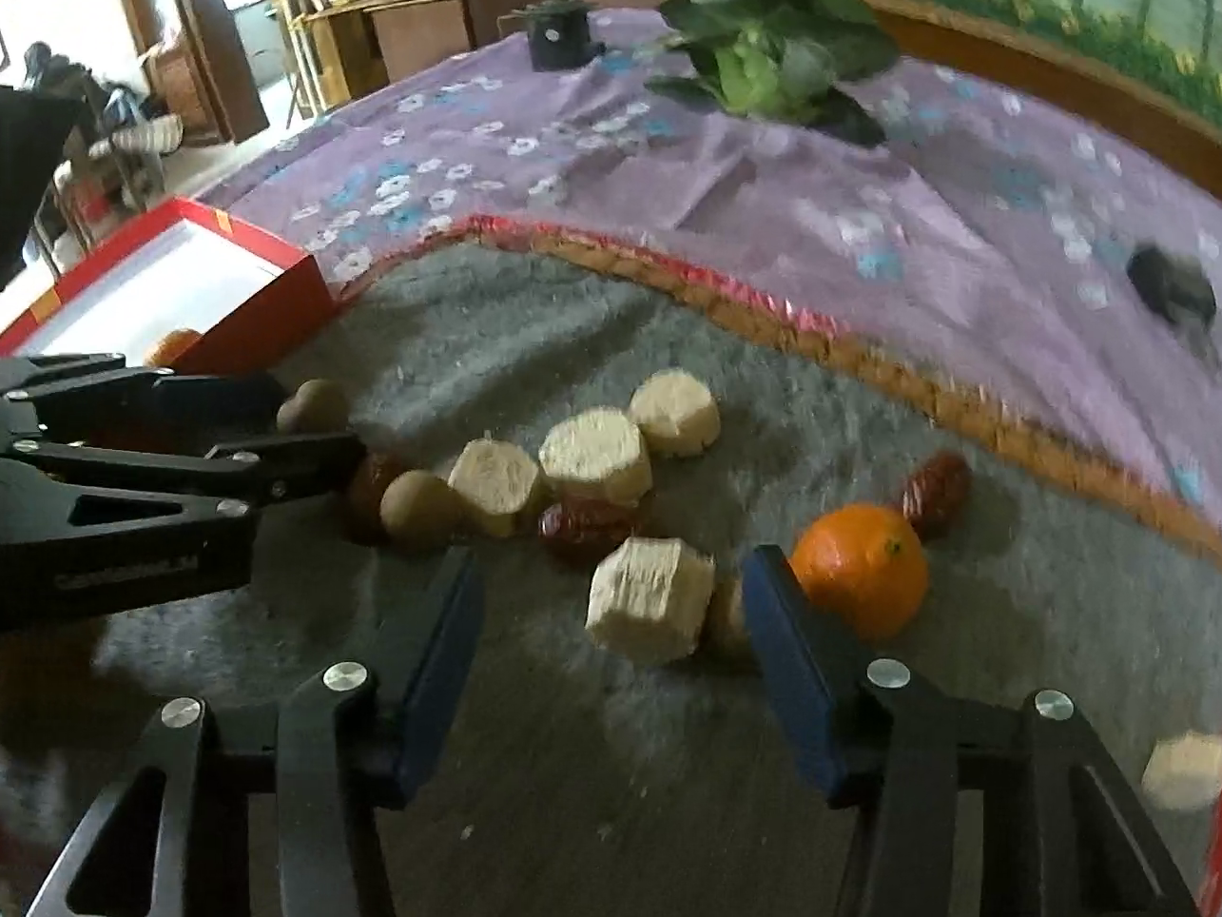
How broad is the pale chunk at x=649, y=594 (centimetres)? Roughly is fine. Approximately 3 centimetres
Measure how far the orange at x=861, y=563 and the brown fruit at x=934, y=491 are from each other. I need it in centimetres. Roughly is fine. Approximately 4 centimetres
